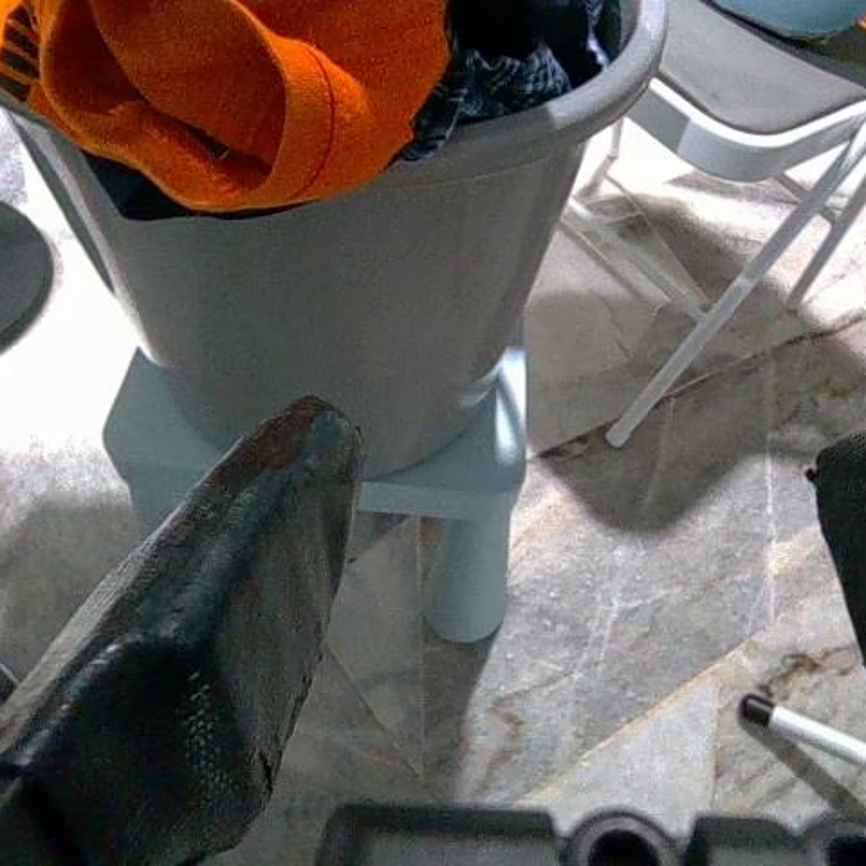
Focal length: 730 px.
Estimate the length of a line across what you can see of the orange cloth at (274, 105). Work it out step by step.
Actual span ~ 11.1 cm
Edge pixels: (29, 105), (421, 105)
Apparent span = 421 - 29 = 392 px
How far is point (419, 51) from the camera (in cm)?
21.8
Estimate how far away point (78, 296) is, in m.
0.879
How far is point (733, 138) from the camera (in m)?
0.592
